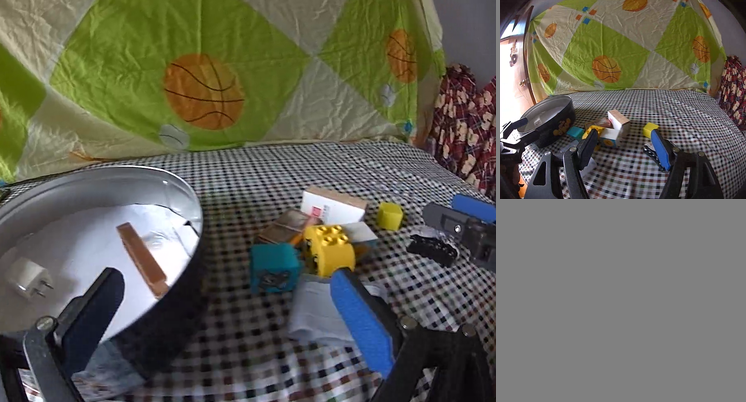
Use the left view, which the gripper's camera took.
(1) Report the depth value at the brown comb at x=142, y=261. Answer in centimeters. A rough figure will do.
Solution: around 20 centimeters
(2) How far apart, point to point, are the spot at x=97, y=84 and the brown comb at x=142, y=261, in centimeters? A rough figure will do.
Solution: around 37 centimeters
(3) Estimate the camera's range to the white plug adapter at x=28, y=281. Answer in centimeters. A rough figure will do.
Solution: around 16 centimeters
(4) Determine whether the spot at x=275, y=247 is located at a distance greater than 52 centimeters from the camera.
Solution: no
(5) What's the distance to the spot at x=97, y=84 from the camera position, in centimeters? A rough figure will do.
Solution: around 37 centimeters
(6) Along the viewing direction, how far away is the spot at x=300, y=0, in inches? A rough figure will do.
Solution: around 16 inches
